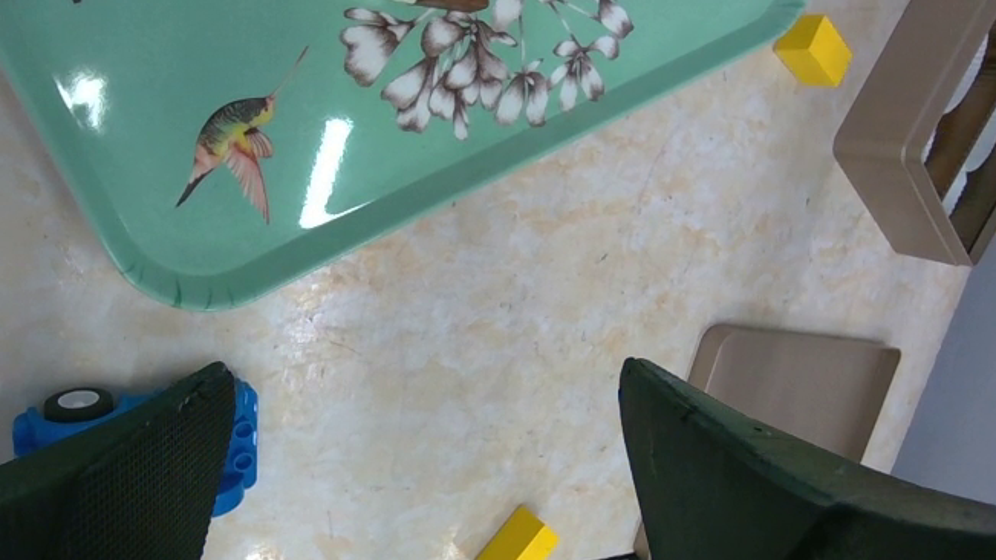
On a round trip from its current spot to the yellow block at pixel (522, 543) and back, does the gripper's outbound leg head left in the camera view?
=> no
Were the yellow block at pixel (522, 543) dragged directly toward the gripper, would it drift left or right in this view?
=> left
